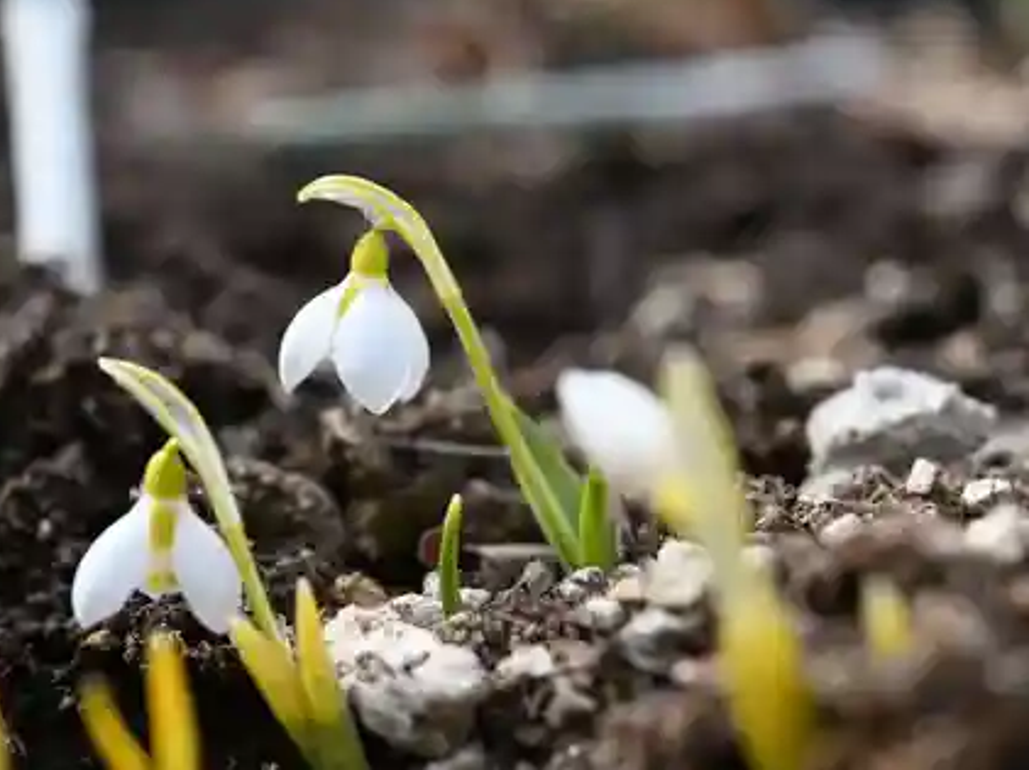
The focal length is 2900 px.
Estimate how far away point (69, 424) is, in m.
0.588
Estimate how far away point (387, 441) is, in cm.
58.2
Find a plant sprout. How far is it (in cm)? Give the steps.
Pixel: (509, 421)
Edge pixels: (338, 177), (578, 563)
Span in the image = sqrt((578 - 338)^2 + (563 - 177)^2) = 455 px
True span ≈ 7.2 cm
Distance from the camera = focal length * true span / span in the image = 2900 * 7.2 / 455 = 45.9 cm
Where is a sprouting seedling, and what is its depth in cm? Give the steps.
Pixel: (262, 636)
Edge pixels: (145, 367), (340, 768)
Span in the image = sqrt((340 - 145)^2 + (768 - 367)^2) = 446 px
True span ≈ 6.2 cm
Distance from the camera = focal length * true span / span in the image = 2900 * 6.2 / 446 = 40.3 cm
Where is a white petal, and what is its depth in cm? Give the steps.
Pixel: (206, 573)
Edge pixels: (184, 504), (226, 631)
Span in the image = sqrt((226 - 184)^2 + (631 - 504)^2) = 134 px
True span ≈ 2.0 cm
Distance from the camera = focal length * true span / span in the image = 2900 * 2.0 / 134 = 43.3 cm
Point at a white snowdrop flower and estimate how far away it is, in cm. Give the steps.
Pixel: (160, 556)
Edge pixels: (74, 607), (208, 526)
Span in the image = sqrt((208 - 74)^2 + (607 - 526)^2) = 157 px
True span ≈ 2.3 cm
Distance from the camera = focal length * true span / span in the image = 2900 * 2.3 / 157 = 42.5 cm
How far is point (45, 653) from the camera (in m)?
0.496
